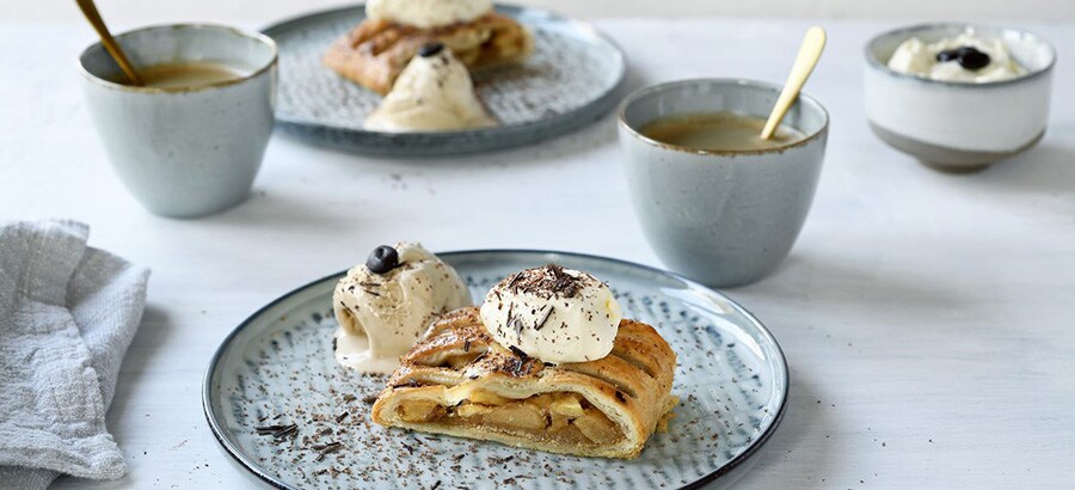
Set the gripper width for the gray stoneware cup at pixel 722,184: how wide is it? Approximately 92 millimetres
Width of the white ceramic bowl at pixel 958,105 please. Approximately 86 millimetres
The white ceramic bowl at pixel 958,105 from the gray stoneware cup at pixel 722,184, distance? Approximately 164 millimetres
